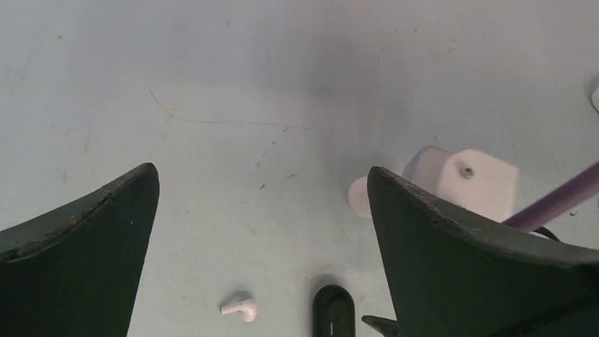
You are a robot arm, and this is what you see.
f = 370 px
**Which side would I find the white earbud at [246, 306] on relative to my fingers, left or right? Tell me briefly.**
That's left.

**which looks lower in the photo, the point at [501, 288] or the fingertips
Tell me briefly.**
The point at [501, 288] is lower in the photo.

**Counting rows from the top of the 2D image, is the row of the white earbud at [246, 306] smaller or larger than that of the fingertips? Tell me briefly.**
The row number is larger for the white earbud at [246, 306].

